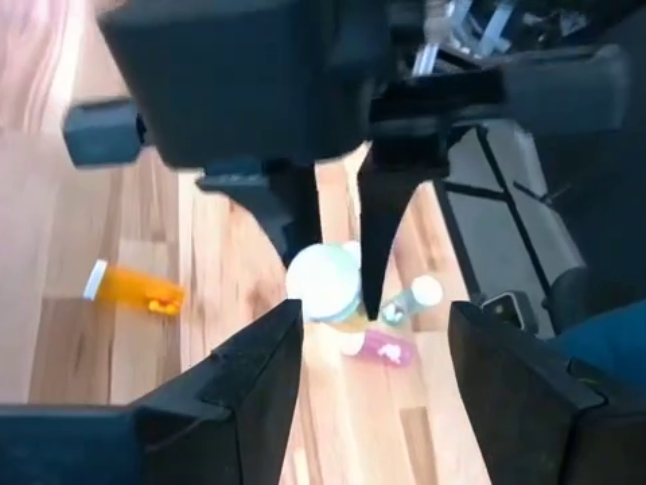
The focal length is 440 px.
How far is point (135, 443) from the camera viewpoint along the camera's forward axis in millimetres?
35

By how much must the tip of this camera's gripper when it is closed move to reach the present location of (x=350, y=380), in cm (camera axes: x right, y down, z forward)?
(0.8, 9.8, 26.2)

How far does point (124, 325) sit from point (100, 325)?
1.5cm

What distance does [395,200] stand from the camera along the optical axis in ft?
0.549

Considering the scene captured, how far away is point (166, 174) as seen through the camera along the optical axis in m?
0.386

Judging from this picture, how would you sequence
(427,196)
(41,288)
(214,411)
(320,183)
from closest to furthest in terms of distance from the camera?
1. (214,411)
2. (41,288)
3. (320,183)
4. (427,196)

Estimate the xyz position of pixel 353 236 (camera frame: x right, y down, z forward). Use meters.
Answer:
(0.032, -0.006, 0.452)

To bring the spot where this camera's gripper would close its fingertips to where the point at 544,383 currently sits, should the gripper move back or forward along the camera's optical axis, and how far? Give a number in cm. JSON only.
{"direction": "back", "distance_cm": 4.4}

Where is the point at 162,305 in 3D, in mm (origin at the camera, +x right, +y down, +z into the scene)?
(-117, 46, 324)

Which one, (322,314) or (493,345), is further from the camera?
(322,314)

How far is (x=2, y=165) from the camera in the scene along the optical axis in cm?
32.8

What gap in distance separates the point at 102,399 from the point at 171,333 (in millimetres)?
60

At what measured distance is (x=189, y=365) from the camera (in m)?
0.318

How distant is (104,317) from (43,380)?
5.2cm

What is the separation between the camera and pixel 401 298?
40.8cm

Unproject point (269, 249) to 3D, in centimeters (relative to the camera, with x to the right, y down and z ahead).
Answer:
(-4.7, 0.7, 39.7)

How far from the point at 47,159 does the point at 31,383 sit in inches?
6.70

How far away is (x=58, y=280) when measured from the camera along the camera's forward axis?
0.306 metres

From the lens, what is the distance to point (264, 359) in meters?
0.073

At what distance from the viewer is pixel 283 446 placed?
0.281 feet

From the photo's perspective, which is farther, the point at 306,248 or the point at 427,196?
the point at 427,196

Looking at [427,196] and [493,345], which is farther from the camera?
[427,196]

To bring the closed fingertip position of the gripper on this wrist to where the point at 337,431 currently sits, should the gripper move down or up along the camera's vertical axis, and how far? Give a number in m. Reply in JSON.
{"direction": "down", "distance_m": 0.130}

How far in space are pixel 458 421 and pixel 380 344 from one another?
107 mm

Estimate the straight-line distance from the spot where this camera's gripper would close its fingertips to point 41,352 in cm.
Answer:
26.4

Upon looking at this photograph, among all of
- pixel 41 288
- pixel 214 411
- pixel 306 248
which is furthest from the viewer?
pixel 41 288

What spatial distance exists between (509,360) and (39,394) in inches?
11.52
